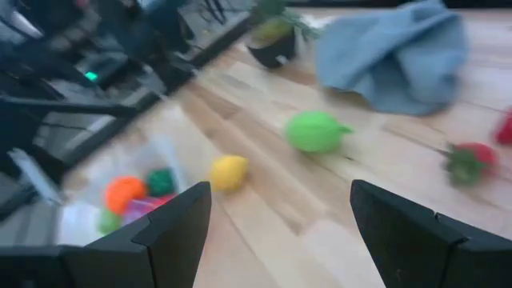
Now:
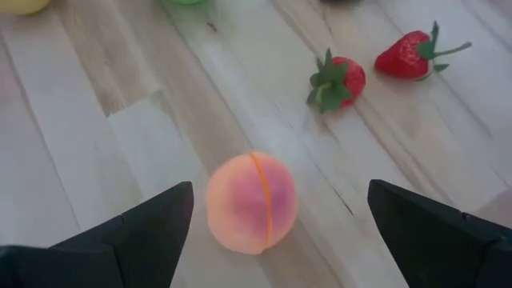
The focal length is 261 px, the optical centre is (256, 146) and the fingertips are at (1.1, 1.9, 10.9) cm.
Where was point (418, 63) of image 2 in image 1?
out of view
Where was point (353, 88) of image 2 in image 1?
[488, 161]
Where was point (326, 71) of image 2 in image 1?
[456, 156]
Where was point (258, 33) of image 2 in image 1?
[384, 151]
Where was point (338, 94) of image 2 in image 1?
[477, 168]
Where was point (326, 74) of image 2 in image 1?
[457, 158]
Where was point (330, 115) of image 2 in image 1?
[478, 188]
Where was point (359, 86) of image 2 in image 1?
[492, 157]
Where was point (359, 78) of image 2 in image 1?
[488, 152]
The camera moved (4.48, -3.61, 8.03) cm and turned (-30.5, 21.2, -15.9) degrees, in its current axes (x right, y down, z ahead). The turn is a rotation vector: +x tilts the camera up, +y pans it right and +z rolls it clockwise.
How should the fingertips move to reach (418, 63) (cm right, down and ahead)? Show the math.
Match in image 1: out of view, so can't triangulate
Depth by eye ~ 17.4 cm
Right of the camera = (x - centre x) * depth / focal length = (418 - 256) * 17.4 / 261 = 10.8 cm
Down from the camera = (y - centre y) * depth / focal length = (63 - 146) * 17.4 / 261 = -5.5 cm
From the fingertips = (right, down, depth) - fingertips = (10.8, -5.5, 17.4) - (1.1, 1.9, 10.9) = (9.7, -7.4, 6.5) cm
Is that point where the fingertips would close? no
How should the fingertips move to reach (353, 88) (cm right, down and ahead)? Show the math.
Match in image 1: (488, 161)
Lens distortion: small, but the shift is too small to rely on once the turn is undone
Depth by eye ~ 16.5 cm
Right of the camera = (x - centre x) * depth / focal length = (353 - 256) * 16.5 / 261 = 6.1 cm
Down from the camera = (y - centre y) * depth / focal length = (88 - 146) * 16.5 / 261 = -3.7 cm
From the fingertips = (right, down, depth) - fingertips = (6.1, -3.7, 16.5) - (1.1, 1.9, 10.9) = (5.0, -5.6, 5.6) cm
Is that point where the fingertips would close? no
